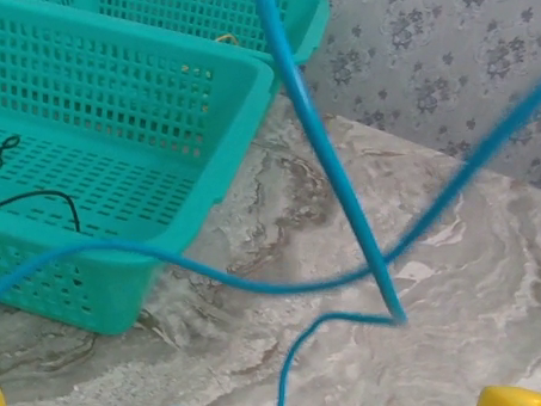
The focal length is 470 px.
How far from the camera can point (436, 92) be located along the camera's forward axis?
61.4 cm

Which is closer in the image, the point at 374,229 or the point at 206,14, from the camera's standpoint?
the point at 374,229

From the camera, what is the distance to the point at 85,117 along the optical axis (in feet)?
1.382

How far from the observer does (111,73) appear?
1.322ft

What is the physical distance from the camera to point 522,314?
0.366m

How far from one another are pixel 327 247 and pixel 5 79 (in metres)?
0.327

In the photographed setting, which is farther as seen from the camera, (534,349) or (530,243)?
(530,243)

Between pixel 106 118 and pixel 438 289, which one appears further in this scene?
pixel 106 118

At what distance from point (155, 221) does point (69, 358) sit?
132 millimetres

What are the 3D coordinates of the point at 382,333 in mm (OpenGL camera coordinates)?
(76, -89, -321)

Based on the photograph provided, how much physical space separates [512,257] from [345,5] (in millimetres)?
366

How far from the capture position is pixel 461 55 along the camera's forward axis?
584 mm

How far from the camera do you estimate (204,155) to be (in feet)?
1.364

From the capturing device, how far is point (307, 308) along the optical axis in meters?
0.326

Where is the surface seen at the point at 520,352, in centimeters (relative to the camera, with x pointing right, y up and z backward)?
(17.4, -10.5, -33.3)

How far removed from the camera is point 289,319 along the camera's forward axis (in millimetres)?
314

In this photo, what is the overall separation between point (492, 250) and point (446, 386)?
0.561 feet

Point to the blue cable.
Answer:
(323,282)
